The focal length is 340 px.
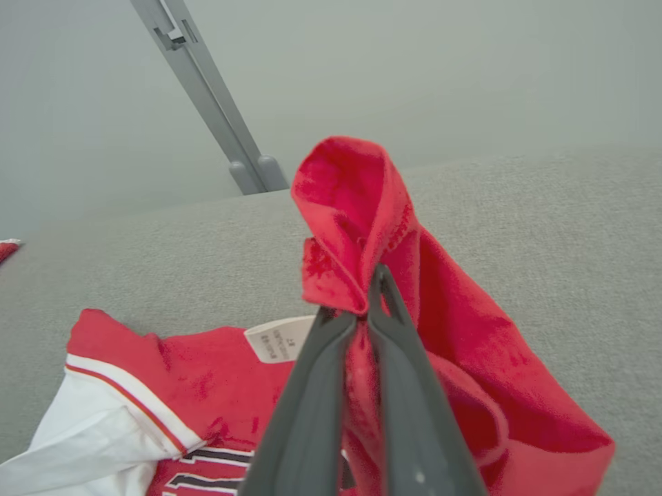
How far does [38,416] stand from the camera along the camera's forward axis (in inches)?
11.27

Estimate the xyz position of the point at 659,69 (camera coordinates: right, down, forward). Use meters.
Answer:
(0.560, -0.306, 0.527)

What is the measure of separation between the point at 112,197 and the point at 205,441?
2.682 ft

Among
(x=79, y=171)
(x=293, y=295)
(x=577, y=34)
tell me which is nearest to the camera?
(x=293, y=295)

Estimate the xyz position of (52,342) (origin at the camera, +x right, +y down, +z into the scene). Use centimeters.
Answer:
(-27.2, 9.3, 34.0)

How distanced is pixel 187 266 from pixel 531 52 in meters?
0.61

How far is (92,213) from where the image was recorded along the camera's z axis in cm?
89.6

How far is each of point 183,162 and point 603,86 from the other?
83.0 centimetres

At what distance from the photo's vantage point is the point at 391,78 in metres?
0.59

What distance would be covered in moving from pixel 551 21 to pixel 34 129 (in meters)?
0.99

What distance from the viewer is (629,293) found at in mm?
224

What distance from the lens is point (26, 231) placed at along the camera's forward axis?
0.96 m

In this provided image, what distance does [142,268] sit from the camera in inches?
14.96

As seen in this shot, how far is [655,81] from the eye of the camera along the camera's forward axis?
0.54m

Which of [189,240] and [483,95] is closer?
[189,240]

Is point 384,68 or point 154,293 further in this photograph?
point 384,68

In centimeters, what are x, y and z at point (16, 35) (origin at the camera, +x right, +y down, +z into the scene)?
(-54.0, -36.6, 57.7)

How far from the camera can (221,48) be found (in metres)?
0.58

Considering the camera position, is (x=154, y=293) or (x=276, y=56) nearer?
(x=154, y=293)

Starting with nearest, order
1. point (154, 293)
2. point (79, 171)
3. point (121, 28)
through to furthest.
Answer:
point (154, 293), point (121, 28), point (79, 171)

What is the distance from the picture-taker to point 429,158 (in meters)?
0.70

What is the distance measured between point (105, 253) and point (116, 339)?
19.2 centimetres

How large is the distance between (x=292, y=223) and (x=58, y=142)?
68.8 centimetres
